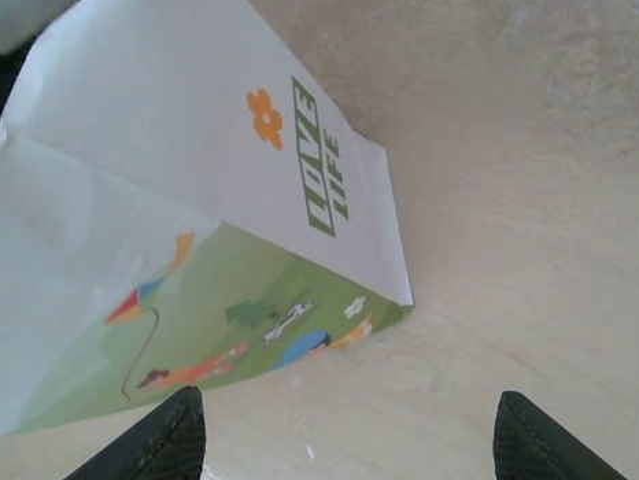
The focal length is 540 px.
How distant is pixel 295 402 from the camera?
13.73 inches

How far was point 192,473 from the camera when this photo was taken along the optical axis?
3.60 inches

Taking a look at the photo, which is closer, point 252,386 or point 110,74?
point 110,74

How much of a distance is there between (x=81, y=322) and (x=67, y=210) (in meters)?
0.035

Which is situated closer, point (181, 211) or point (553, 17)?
point (181, 211)

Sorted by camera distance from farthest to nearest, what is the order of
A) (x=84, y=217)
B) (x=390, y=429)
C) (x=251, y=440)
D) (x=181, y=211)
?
(x=251, y=440)
(x=390, y=429)
(x=181, y=211)
(x=84, y=217)

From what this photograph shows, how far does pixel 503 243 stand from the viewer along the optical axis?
12.66 inches

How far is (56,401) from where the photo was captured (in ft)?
0.516

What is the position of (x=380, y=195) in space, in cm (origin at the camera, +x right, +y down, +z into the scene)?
(4.0, -2.9, 34.6)

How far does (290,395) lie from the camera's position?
351mm

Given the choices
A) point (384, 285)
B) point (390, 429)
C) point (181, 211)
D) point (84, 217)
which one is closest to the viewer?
point (84, 217)

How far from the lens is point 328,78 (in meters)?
0.390

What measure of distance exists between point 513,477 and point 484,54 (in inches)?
12.64

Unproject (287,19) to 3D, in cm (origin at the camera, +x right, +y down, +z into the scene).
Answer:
(-2.4, -16.9, 41.5)

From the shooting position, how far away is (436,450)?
312mm

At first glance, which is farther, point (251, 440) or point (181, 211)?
point (251, 440)

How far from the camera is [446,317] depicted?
32.5 centimetres

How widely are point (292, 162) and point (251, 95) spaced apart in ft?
0.105

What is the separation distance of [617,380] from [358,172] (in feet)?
0.597

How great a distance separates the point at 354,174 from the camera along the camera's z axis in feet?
0.968

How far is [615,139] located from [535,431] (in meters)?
0.288

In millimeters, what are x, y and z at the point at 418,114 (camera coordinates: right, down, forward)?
(67, -84, 359)
